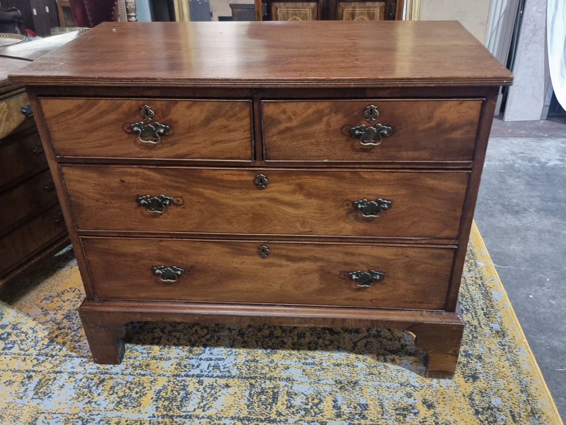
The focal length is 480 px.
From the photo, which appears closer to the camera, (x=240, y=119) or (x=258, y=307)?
(x=240, y=119)

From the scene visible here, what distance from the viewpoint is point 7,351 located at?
1.60m

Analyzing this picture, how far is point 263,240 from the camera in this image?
1352mm

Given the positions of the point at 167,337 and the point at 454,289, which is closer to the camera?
the point at 454,289

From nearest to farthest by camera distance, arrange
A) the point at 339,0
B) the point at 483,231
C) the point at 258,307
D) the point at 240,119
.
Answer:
the point at 240,119, the point at 258,307, the point at 483,231, the point at 339,0

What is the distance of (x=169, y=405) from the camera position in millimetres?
1417

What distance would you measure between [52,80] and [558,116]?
131 inches

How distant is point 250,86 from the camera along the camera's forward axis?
3.66 ft

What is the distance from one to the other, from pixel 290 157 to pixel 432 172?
359 millimetres

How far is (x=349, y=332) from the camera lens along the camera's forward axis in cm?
166

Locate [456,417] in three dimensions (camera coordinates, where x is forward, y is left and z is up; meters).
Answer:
(1.36, -0.49, -0.58)

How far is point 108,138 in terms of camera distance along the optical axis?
122 cm

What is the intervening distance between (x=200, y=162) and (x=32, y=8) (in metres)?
2.00

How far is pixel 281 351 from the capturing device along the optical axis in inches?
62.6

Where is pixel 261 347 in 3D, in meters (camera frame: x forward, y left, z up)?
(1.60, 0.07, -0.45)

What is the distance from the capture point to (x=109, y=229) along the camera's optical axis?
1356 mm

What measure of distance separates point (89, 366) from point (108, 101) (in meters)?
0.88

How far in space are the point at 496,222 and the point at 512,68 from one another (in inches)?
56.9

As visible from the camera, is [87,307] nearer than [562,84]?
Yes

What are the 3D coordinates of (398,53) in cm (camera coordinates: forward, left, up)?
(128, -31, 42)

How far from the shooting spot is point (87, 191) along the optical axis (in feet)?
4.26

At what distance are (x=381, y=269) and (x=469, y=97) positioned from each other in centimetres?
52

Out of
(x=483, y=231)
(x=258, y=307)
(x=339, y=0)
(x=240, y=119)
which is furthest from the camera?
(x=339, y=0)
